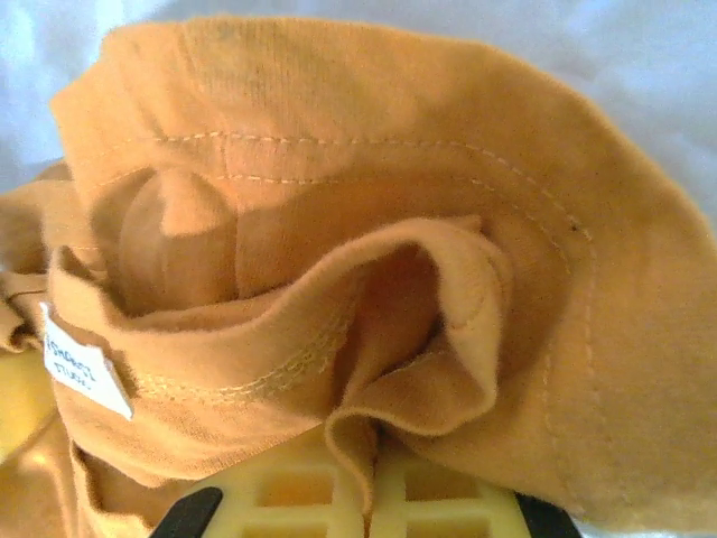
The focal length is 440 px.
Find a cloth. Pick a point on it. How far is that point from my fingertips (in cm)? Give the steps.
Where the fingertips would meet: pixel (361, 440), depth ~ 9.3 cm
Cloth: pixel (285, 174), depth ~ 8.5 cm
Ahead = object depth - fingertip depth = 8.5 - 9.3 = -0.8 cm
Right of the fingertips ~ -1.5 cm
Down from the fingertips ~ -5.5 cm
Distance = sqrt(ahead**2 + right**2 + down**2) = sqrt((-0.8)**2 + (-1.5)**2 + (-5.5)**2) = 5.8 cm
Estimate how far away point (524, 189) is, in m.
0.072
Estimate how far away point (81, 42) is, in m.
0.133
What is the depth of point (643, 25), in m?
0.062
